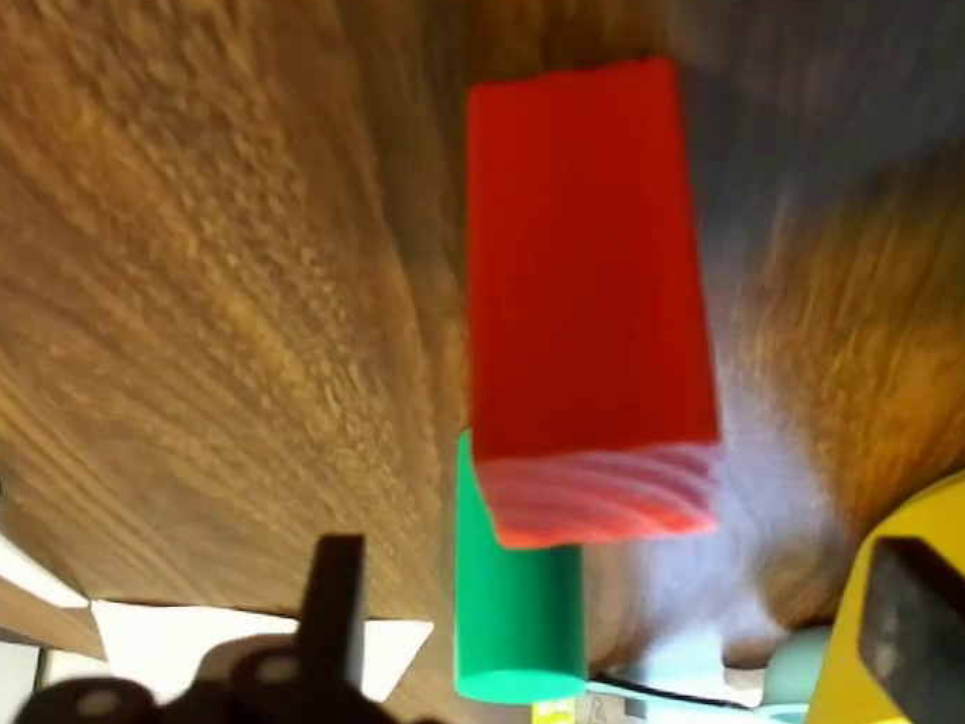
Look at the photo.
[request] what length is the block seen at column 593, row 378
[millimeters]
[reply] 64 mm.
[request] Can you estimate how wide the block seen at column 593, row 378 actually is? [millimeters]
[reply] 28 mm.
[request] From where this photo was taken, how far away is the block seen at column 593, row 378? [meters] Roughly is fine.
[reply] 0.12 m.
